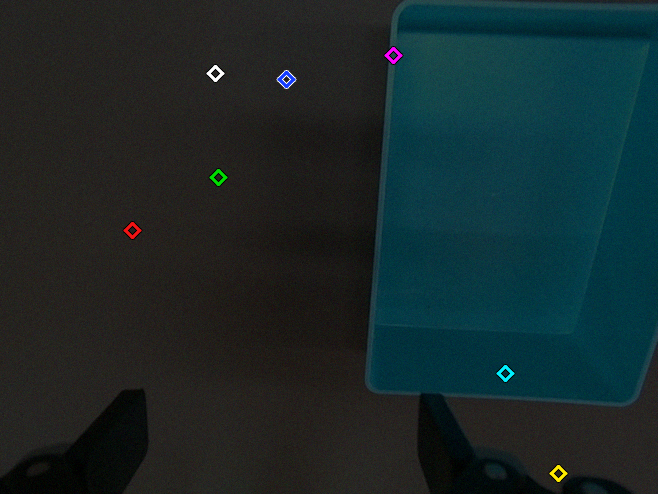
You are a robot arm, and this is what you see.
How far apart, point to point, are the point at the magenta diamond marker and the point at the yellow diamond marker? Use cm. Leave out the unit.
54.4

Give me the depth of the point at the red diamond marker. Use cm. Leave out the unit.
47.6

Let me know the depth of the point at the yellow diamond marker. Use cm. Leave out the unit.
58.1

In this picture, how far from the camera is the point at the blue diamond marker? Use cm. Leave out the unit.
41.7

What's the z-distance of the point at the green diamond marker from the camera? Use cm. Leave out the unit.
45.3

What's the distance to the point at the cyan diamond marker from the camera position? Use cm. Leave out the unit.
44.3

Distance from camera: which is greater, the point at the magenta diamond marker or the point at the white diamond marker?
point at the white diamond marker

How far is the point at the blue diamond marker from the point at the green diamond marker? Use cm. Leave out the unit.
11.5

